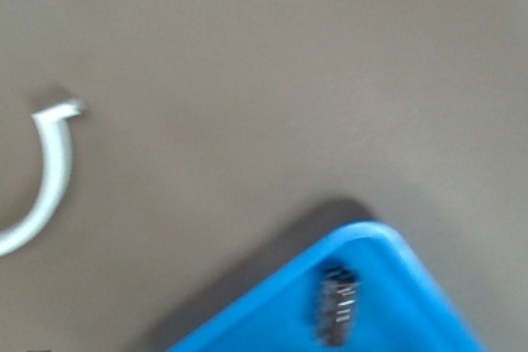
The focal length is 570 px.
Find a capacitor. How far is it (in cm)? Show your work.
Pixel: (338, 305)
Edge pixels: (329, 346), (342, 267)
Span in pixels = sqrt((342 - 329)^2 + (346 - 267)^2) = 80 px
Physical span: about 6.6 cm
Depth = focal length * physical span / span in pixels = 570 * 6.6 / 80 = 47.0 cm
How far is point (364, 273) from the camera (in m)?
0.481
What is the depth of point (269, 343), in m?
0.491
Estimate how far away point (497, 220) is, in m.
0.481
